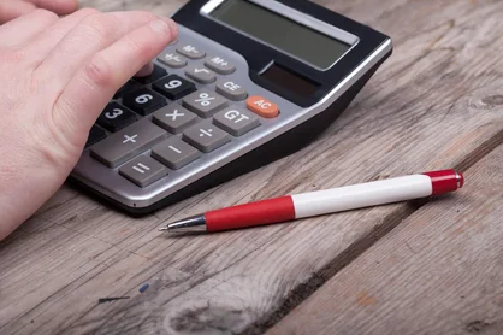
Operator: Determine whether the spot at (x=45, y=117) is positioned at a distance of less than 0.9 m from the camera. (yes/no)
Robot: Yes
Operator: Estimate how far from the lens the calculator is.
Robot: 0.646 m
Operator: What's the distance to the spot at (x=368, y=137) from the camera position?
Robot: 0.650 m
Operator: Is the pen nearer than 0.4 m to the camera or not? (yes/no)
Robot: No
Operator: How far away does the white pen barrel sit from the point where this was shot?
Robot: 0.597 m
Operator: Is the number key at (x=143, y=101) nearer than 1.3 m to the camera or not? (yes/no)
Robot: Yes
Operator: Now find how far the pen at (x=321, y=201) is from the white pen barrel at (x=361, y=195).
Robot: 0.019 m
